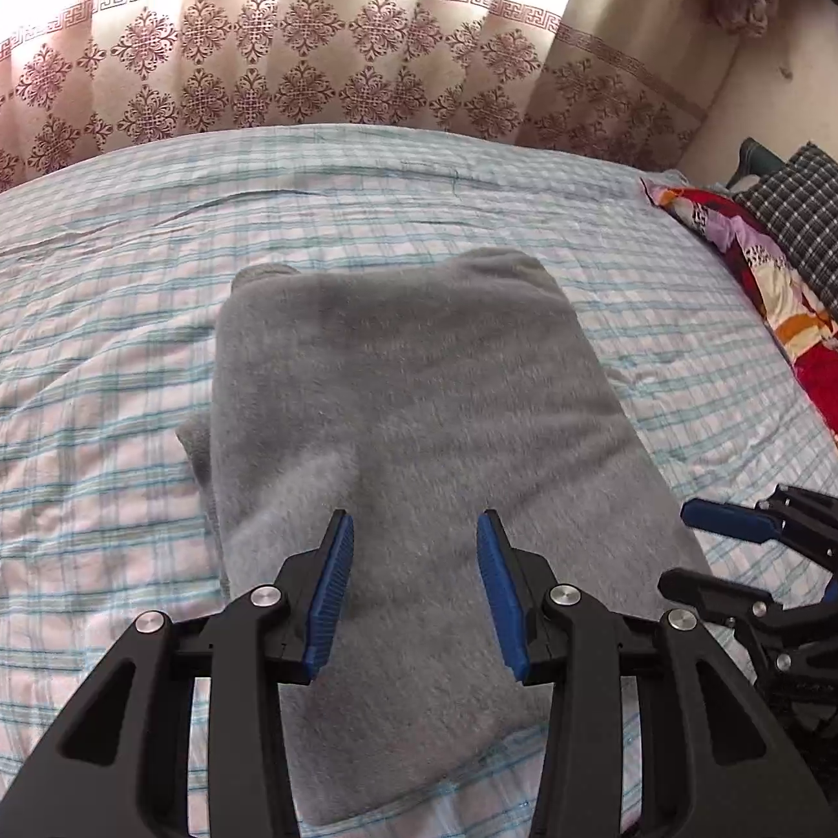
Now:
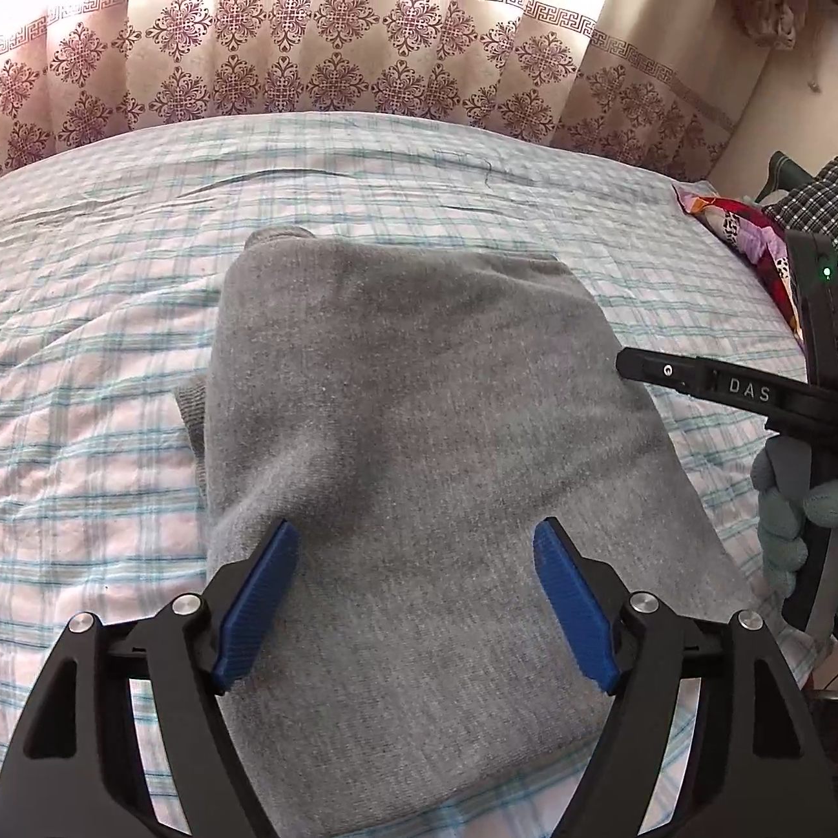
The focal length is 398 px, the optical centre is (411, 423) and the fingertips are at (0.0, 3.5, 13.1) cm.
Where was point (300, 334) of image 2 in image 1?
[295, 365]
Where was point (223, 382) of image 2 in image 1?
[231, 411]
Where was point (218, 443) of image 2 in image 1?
[231, 464]
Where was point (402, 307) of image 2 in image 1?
[384, 331]
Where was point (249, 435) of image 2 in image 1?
[259, 456]
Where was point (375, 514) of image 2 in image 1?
[377, 513]
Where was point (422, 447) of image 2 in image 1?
[411, 455]
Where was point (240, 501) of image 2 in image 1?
[256, 512]
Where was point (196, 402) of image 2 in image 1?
[197, 435]
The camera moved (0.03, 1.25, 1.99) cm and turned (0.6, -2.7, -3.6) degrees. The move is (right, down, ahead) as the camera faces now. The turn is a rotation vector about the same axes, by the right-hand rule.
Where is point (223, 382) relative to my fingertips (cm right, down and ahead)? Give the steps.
Same point in image 1: (231, 411)
Lens distortion: too large to triangulate
Depth ≈ 14.0 cm
Right of the camera ≈ -7.2 cm
Down from the camera ≈ -1.6 cm
Offset = (right, down, depth) − fingertips = (-7.2, -1.6, 14.0) − (0.0, 3.5, 13.1) = (-7.2, -5.1, 0.9) cm
Would the fingertips close on that exact spot? no
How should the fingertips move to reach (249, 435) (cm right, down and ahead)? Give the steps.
Same point in image 1: (259, 456)
Lens distortion: too large to triangulate
Depth ≈ 13.7 cm
Right of the camera ≈ -5.9 cm
Down from the camera ≈ 0.4 cm
Offset = (right, down, depth) − fingertips = (-5.9, 0.4, 13.7) − (0.0, 3.5, 13.1) = (-5.9, -3.1, 0.6) cm
Would the fingertips close on that exact spot? no
